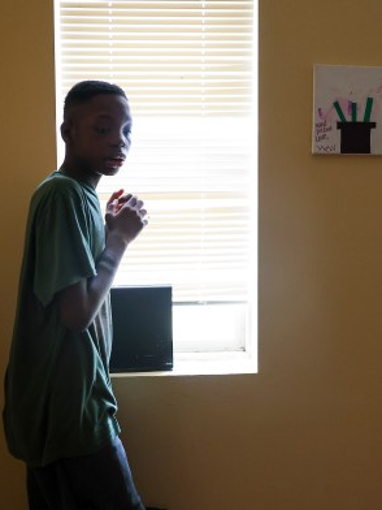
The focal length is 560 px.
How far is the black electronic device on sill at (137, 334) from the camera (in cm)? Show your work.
Edge pixels: (141, 286), (141, 372)
Real size ≈ 26.5 cm
Size in pixels = 372 − 286 = 86 px
Depth = focal length × real size ÷ size in pixels = 560 × 26.5 ÷ 86 = 172.6 cm
